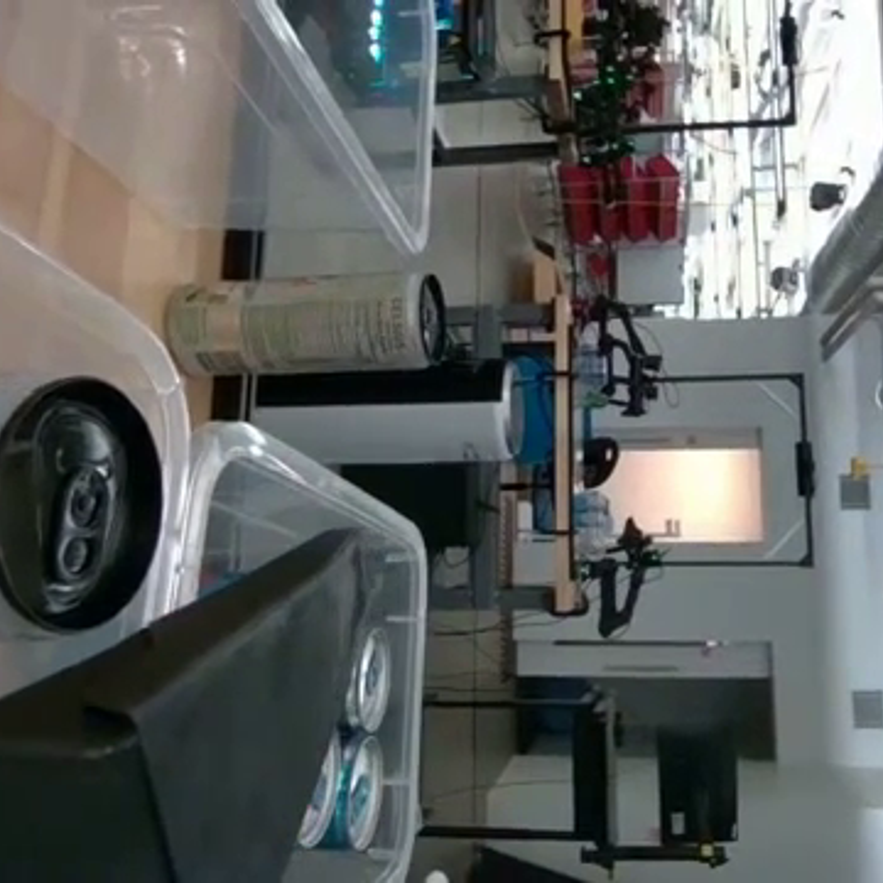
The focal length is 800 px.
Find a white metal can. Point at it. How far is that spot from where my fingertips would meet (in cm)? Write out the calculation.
Where the fingertips would meet: pixel (625, 572), depth ≈ 10.9 cm
White metal can: pixel (374, 670), depth ≈ 40.6 cm
Ahead = object depth - fingertip depth = 40.6 - 10.9 = 29.7 cm
Right of the fingertips ≈ -10.0 cm
Down from the fingertips ≈ 10.1 cm
Straight-line distance = √(ahead² + right² + down²) = √(29.7² + (-10.0)² + 10.1²) = 32.9 cm
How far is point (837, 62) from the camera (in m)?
4.929
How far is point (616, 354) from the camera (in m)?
3.789
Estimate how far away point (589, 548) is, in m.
3.259
